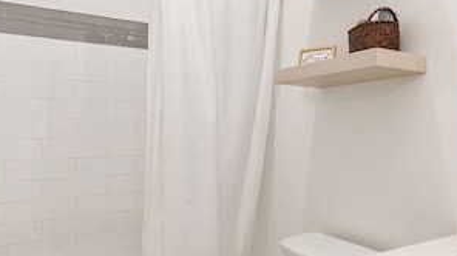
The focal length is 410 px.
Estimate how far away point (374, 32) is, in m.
1.30
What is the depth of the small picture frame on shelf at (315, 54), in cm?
160.1
